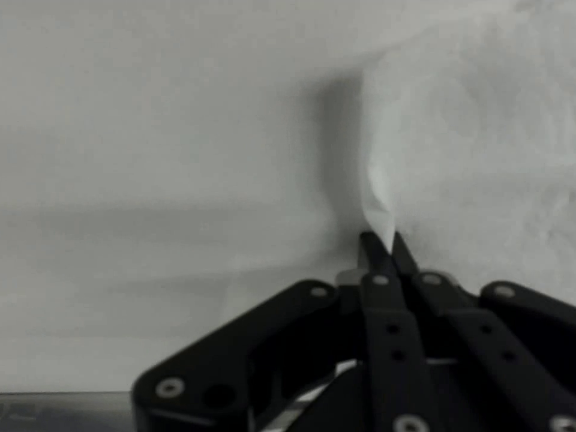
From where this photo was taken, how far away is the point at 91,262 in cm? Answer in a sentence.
From the viewpoint of this photo, the point at 91,262 is 17.8 cm away.
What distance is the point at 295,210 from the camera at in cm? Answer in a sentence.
From the lens, the point at 295,210 is about 16.4 cm away.
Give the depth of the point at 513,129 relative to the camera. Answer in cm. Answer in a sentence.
The range from the camera to the point at 513,129 is 14.3 cm.
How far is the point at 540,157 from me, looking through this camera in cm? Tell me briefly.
The depth of the point at 540,157 is 14.7 cm.
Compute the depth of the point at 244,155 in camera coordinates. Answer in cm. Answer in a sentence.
Relative to the camera, the point at 244,155 sits at a depth of 15.2 cm.
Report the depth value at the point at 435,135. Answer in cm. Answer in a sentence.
The photo places the point at 435,135 at a depth of 14.5 cm.
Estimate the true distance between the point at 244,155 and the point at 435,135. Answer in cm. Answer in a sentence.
In the real scene, the point at 244,155 and the point at 435,135 are separated by 6.5 cm, point to point.
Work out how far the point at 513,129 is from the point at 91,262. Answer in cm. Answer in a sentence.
The actual distance between the point at 513,129 and the point at 91,262 is close to 16.3 cm.
